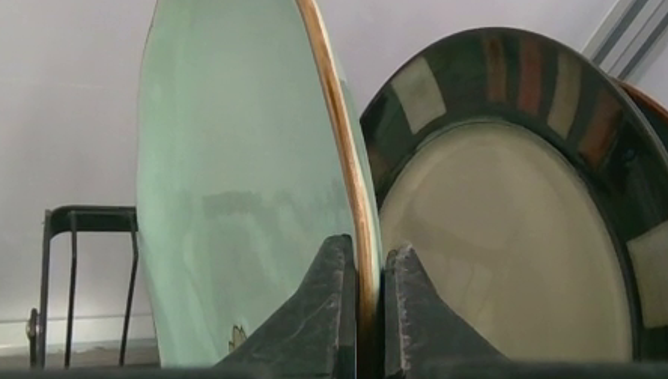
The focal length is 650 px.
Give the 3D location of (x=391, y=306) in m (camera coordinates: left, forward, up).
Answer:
(-0.009, 0.103, -0.019)

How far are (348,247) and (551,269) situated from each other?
11.3cm

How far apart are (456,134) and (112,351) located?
343 millimetres

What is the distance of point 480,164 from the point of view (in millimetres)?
250

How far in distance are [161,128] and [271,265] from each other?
0.286ft

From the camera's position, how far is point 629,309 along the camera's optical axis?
0.604 ft

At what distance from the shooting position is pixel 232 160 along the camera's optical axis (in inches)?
9.05

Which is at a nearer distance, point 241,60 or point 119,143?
point 241,60

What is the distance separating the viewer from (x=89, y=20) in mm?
339

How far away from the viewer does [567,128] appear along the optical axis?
206 millimetres

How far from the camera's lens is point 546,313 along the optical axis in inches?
8.63

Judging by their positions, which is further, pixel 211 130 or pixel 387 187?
pixel 387 187

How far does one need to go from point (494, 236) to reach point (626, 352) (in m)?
0.072

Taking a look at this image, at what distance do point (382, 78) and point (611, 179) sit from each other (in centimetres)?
23.6

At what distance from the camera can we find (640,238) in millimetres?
179

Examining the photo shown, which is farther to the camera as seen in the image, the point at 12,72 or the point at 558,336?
the point at 12,72

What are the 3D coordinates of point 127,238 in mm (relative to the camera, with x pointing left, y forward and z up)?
(145, 474, -34)

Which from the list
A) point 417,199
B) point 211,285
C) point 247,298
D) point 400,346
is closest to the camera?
point 400,346

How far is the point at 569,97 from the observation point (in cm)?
20.3

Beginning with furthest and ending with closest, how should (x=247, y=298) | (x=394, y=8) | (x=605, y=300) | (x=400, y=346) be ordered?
(x=394, y=8), (x=247, y=298), (x=605, y=300), (x=400, y=346)

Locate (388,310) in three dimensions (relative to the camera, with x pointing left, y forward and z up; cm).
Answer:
(-0.9, 10.2, -1.9)

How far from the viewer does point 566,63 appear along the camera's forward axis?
0.201 metres

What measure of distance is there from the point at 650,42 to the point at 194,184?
0.307 metres
